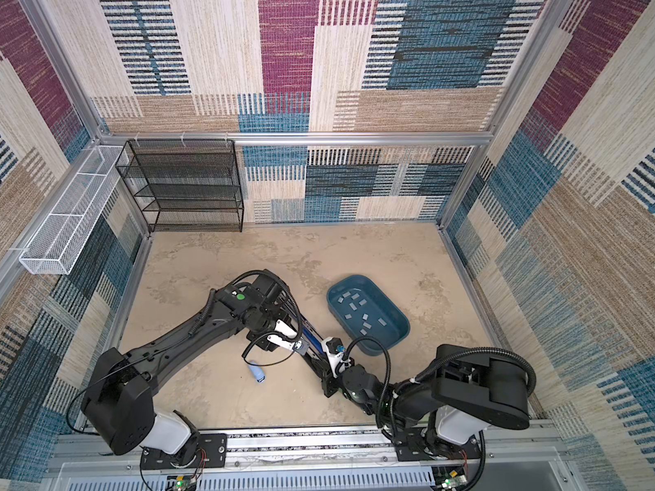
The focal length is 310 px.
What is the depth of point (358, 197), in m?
1.191
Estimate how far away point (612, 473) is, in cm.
64.6
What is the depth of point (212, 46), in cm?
77.4
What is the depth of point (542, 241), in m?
0.796
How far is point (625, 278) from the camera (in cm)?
60.1
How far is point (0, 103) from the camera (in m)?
0.631
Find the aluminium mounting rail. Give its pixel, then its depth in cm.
(287, 458), 74.1 cm
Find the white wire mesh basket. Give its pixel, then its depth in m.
(50, 249), 0.712 m
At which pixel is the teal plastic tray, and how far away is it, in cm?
(364, 309), 99.3 cm
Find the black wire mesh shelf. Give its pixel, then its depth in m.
(179, 185), 1.123 m
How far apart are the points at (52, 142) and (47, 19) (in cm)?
27.6
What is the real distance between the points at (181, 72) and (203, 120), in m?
0.138
